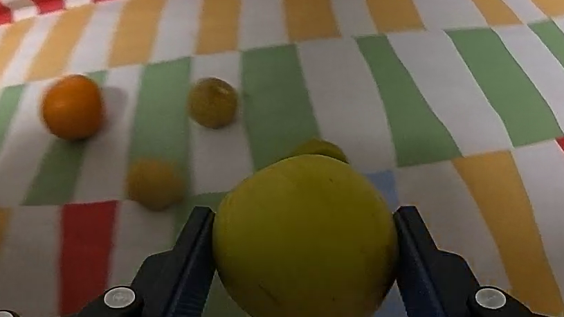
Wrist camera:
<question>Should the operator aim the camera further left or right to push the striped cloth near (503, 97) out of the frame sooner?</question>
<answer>Left</answer>
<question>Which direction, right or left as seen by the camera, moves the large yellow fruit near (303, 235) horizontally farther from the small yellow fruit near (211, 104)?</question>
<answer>Right</answer>
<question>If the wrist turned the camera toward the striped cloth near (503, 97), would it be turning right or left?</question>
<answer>Right</answer>
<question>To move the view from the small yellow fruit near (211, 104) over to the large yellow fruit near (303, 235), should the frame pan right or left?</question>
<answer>Right</answer>
